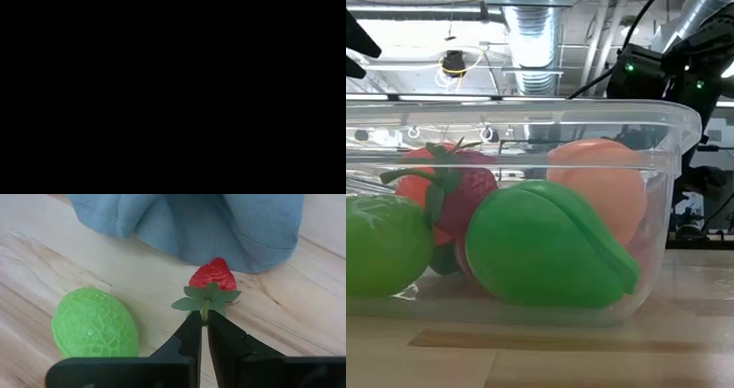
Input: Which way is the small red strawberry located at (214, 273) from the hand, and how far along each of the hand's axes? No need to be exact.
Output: 1 centimeter to the right / 2 centimeters up / 2 centimeters forward
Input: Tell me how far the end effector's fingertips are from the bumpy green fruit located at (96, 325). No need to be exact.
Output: ~7 centimeters
